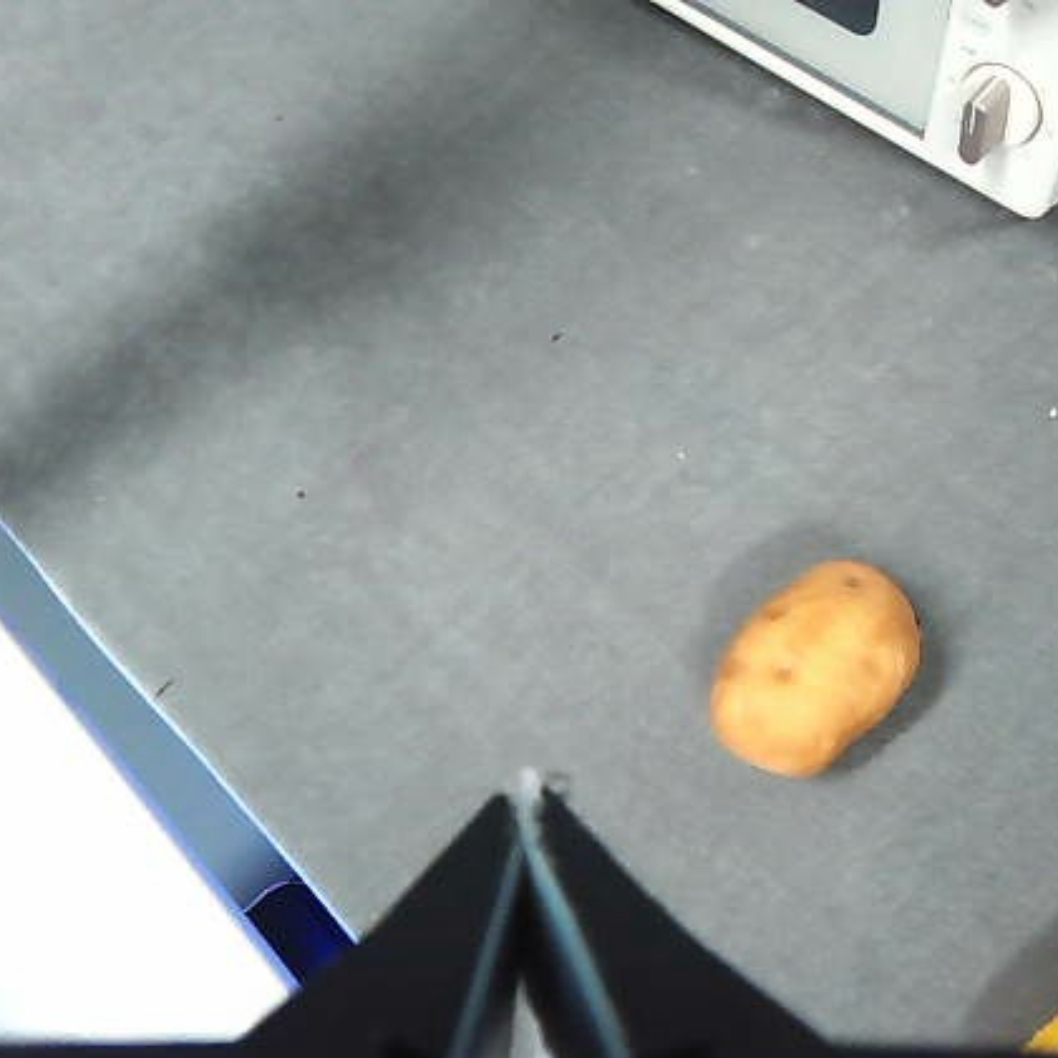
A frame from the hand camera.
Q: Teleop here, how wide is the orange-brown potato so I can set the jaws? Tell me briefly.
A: Around 5.9 centimetres, I'd say.
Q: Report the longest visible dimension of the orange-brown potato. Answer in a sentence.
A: I'd guess 9.1 centimetres.
